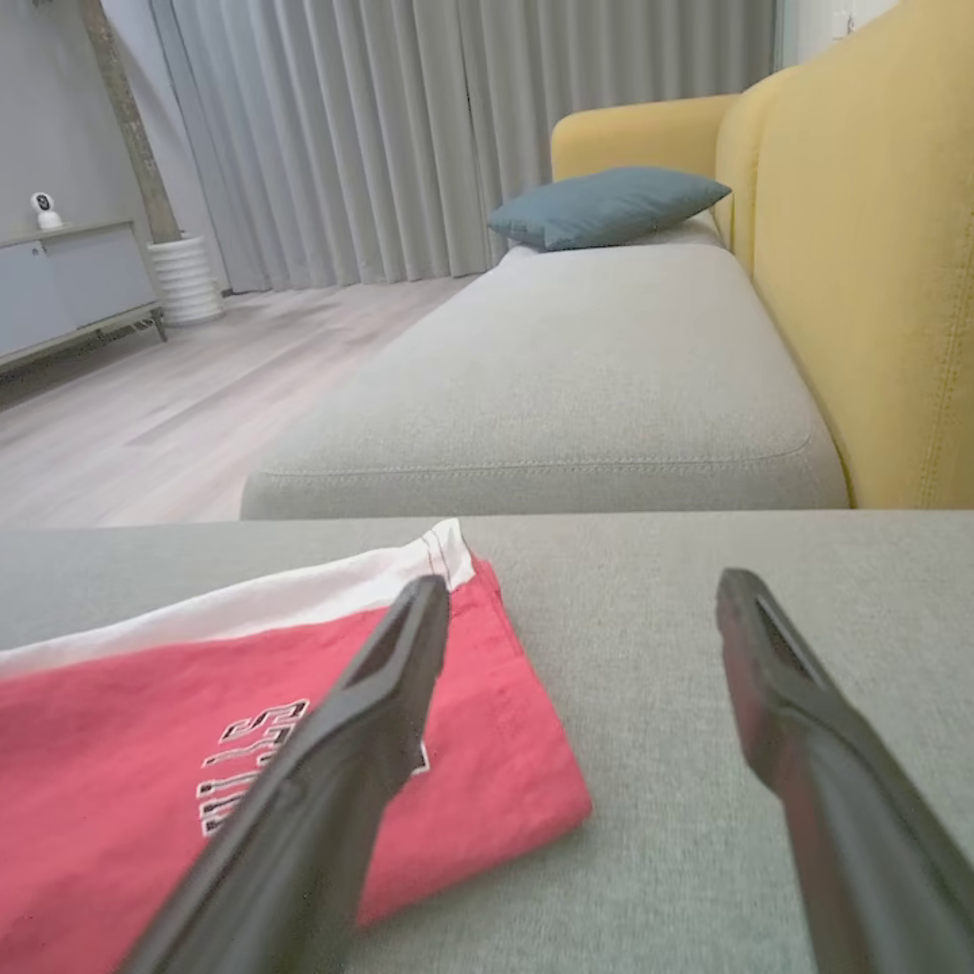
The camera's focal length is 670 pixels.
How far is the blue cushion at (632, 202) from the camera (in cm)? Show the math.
Actual span ≈ 55.4 cm
Edge pixels: (499, 233), (719, 182)
Span in the image = √((719 - 499)² + (233 - 182)²) = 226 px
Depth = focal length · actual span / span in the image = 670 · 55.4 / 226 = 164.2 cm
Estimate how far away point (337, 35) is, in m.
3.119
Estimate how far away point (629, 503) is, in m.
0.546
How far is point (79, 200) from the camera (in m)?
2.762
